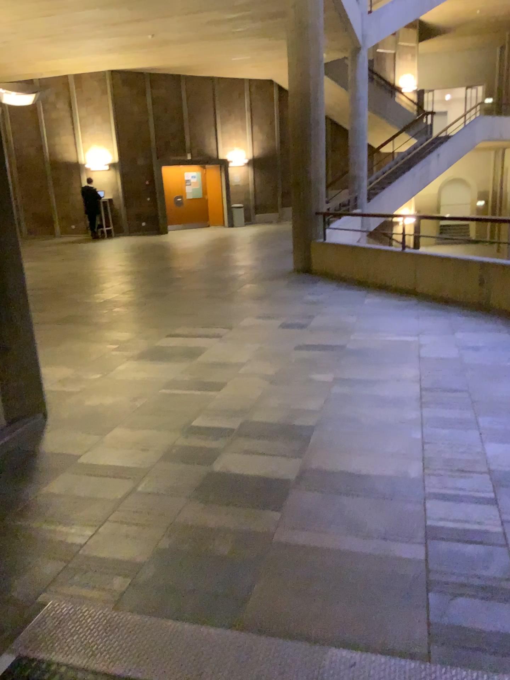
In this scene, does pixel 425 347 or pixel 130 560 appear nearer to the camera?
pixel 130 560

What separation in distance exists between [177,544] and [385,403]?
1.81m

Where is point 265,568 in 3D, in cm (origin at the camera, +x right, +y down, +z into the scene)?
(4, 89, 213)

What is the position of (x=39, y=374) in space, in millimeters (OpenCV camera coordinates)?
(-1711, 336, 4500)

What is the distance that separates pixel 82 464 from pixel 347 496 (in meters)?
1.41

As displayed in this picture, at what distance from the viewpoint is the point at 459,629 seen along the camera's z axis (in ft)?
5.92

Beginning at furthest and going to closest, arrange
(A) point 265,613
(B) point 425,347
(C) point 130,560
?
(B) point 425,347, (C) point 130,560, (A) point 265,613

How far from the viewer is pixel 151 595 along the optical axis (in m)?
2.01

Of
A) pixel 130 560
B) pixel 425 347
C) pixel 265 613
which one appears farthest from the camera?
pixel 425 347

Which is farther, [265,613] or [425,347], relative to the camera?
[425,347]

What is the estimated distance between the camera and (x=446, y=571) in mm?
2086

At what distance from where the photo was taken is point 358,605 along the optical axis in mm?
1927

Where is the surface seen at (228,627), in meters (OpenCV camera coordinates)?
(-0.08, 0.97, 1.85)

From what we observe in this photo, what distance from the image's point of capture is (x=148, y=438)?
10.8ft

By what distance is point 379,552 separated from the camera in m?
2.20

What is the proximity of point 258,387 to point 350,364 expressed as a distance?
84 centimetres

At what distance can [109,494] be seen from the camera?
8.83 ft

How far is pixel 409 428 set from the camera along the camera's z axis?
3277mm

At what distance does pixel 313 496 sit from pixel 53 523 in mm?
1169

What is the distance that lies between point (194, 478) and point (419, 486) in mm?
1093

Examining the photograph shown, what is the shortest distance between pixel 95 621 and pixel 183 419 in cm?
169

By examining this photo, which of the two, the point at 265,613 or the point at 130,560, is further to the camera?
the point at 130,560

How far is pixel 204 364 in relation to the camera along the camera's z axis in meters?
4.59
